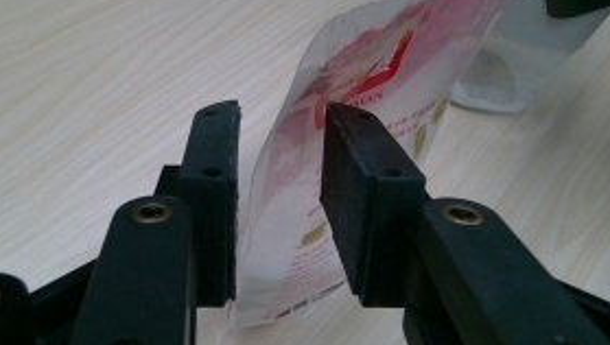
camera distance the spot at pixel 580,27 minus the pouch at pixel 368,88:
0.192 m
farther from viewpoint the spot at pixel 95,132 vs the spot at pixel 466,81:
the spot at pixel 466,81
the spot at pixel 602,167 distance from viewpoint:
0.362 m
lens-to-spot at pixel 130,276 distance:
0.061 m
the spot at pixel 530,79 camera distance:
0.347 m
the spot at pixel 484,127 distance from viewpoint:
0.359 m
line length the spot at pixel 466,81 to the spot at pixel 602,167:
0.112 m
